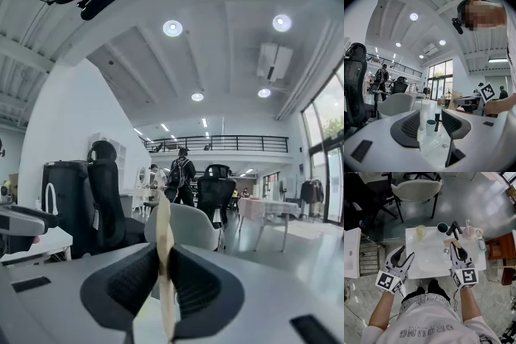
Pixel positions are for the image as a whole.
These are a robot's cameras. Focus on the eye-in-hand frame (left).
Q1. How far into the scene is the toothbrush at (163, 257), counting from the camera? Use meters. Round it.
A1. 0.09 m

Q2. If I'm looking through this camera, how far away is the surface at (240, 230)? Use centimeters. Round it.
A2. 240 cm

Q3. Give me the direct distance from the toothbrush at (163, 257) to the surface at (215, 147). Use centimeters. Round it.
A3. 660 cm

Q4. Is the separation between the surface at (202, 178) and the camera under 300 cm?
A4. yes

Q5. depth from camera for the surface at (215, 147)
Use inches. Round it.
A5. 243 in

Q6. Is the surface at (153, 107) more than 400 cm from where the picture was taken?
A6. yes

